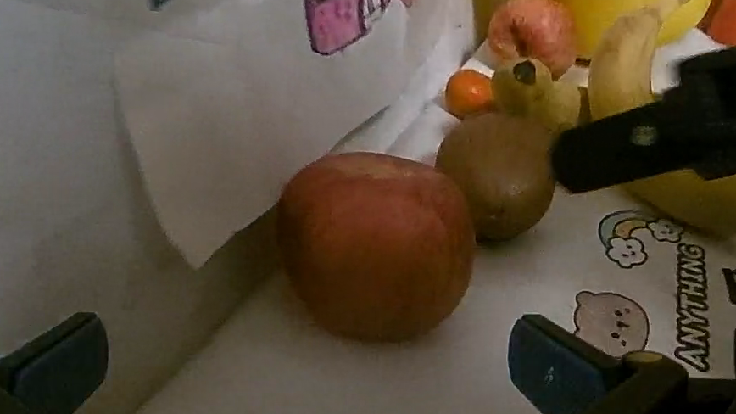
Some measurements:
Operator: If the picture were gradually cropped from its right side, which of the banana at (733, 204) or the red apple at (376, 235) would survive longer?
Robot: The red apple.
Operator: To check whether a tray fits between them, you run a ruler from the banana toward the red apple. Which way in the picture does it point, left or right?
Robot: Left.
